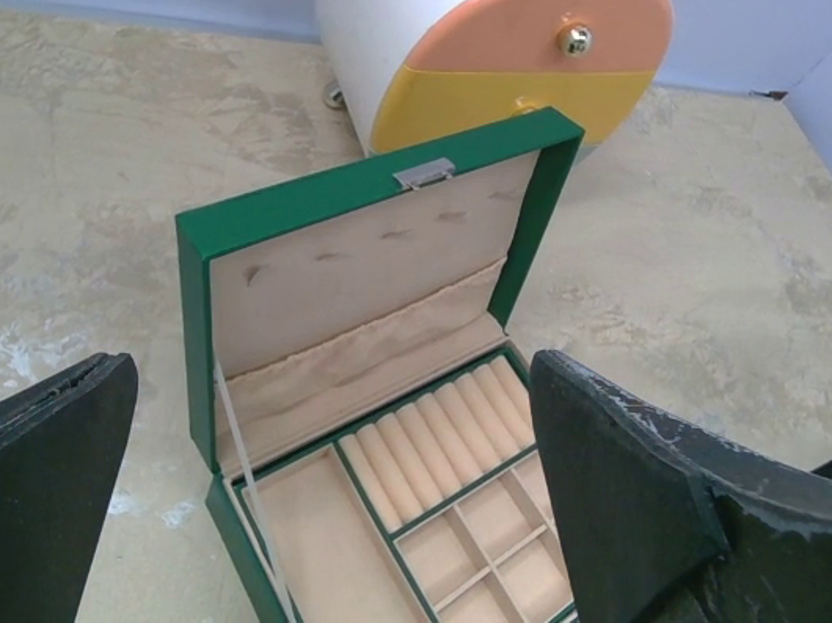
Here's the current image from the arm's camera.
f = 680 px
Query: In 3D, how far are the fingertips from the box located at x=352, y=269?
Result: Looks like 0.211 m.
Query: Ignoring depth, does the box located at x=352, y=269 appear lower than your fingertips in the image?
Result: No.
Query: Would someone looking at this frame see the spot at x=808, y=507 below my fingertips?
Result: Yes.
